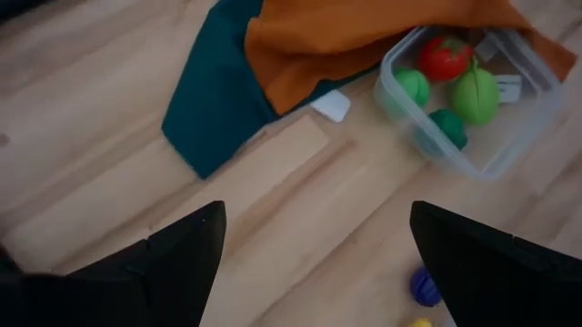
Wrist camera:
The correct sideways move for the gripper to line up with the red tomato at (446, 54) is to the right.
Considering the small white card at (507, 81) and the orange cloth at (316, 40), the object farther from the gripper's fingertips is the small white card.
In image terms, the vertical direction the red tomato at (446, 54) must move to reach the teal cloth at (221, 110) is down.
The photo shows the teal cloth at (221, 110), relative to the orange cloth at (316, 40), on the left.
